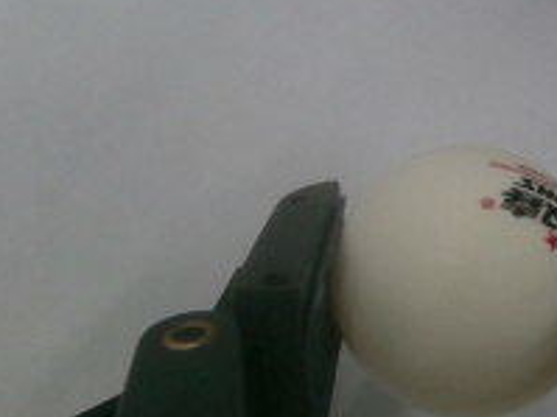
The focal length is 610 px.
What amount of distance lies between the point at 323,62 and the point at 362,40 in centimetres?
1.6

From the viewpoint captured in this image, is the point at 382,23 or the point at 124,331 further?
the point at 382,23

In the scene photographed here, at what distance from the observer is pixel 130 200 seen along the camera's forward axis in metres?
0.15

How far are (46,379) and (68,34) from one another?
94mm

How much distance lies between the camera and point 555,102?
17.2cm

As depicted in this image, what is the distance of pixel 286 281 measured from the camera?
0.223 ft

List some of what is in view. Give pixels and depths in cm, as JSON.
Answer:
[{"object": "white ball", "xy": [466, 281], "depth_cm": 6.5}]

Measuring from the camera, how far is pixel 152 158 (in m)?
0.16

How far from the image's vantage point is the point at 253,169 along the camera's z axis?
0.15 metres

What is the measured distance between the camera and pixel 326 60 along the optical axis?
6.91 inches

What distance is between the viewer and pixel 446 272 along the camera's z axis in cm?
6.6

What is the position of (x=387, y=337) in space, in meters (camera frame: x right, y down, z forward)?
(0.013, 0.015, 0.071)

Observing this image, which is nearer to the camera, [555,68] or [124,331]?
[124,331]

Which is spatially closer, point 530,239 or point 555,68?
point 530,239

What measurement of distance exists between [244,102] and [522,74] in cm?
8.5

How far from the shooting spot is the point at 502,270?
0.06 metres

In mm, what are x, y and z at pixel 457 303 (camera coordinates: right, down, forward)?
(20, 11, 65)

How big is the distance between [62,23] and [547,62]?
14.2 cm
